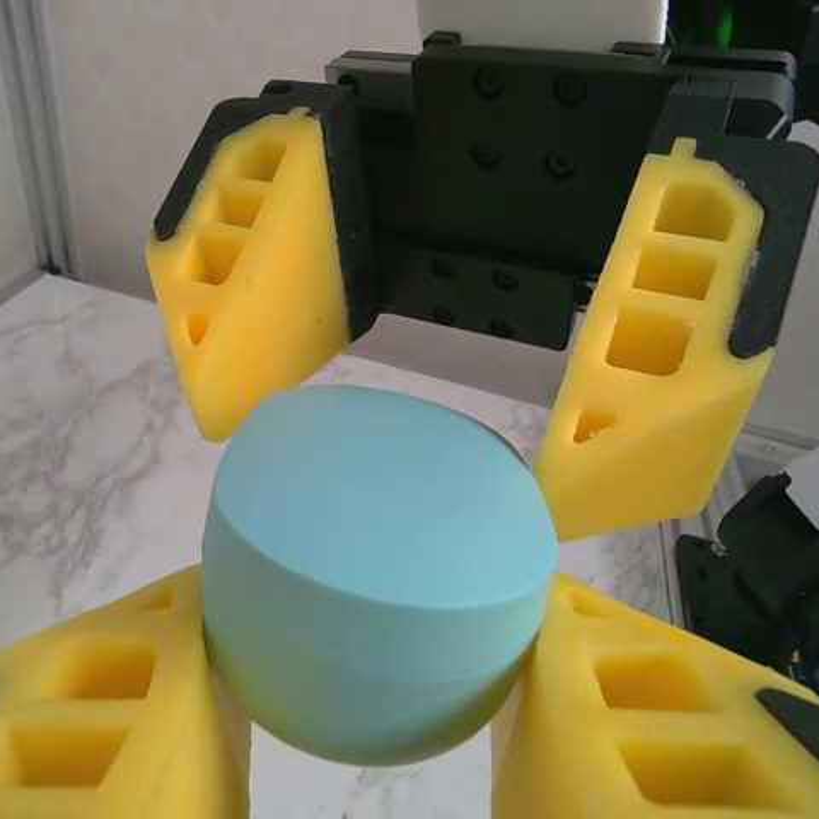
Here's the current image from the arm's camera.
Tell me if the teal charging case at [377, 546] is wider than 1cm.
yes
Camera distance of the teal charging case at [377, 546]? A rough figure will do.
I'd estimate 6cm.
